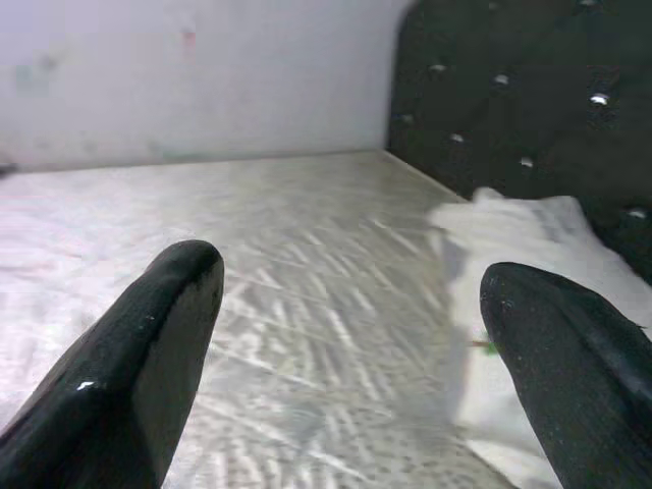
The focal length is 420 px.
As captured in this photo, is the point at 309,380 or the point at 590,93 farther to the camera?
the point at 590,93

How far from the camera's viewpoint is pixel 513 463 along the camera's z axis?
1.601 feet

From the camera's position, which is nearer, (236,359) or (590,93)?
(236,359)

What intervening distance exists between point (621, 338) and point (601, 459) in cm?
1.9

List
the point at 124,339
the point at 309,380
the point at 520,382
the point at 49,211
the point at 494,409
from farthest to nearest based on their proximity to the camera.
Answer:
1. the point at 49,211
2. the point at 309,380
3. the point at 494,409
4. the point at 520,382
5. the point at 124,339

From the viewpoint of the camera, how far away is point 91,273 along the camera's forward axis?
0.816 m

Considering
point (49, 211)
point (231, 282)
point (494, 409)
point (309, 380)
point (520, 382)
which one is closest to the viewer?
point (520, 382)

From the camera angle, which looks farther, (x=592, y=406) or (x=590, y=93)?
(x=590, y=93)

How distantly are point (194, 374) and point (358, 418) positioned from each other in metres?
0.525

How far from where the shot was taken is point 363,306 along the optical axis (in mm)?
773

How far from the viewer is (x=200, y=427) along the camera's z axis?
21.26 inches

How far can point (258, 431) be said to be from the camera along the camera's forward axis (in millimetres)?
538

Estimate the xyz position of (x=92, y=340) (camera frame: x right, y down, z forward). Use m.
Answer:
(-0.037, 0.015, 0.064)

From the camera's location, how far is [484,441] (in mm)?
506

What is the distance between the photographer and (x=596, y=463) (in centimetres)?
6.6

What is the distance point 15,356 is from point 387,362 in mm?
569

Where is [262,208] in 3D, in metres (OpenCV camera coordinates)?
(-0.174, -0.098, 1.101)

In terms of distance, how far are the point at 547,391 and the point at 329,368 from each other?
58.4 cm

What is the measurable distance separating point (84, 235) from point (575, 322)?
1.048m

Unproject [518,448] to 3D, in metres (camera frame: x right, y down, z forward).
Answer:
(0.226, 0.242, 0.489)

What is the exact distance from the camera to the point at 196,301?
8.4 centimetres

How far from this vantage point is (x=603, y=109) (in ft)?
2.716

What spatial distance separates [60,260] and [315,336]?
0.563 meters
